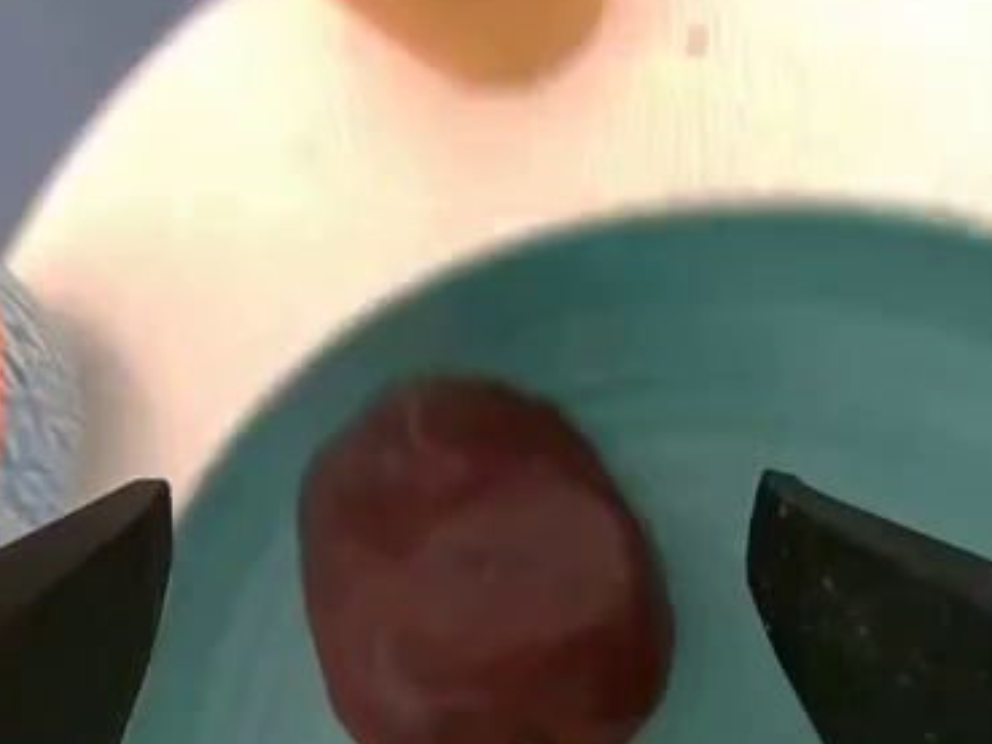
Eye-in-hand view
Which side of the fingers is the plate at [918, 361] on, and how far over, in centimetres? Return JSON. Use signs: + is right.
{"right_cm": 8.8}
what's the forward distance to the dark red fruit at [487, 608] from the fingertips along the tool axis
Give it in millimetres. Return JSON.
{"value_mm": 12}
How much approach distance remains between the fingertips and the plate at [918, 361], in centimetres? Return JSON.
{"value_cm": 5.3}
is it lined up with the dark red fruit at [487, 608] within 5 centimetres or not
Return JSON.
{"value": true}
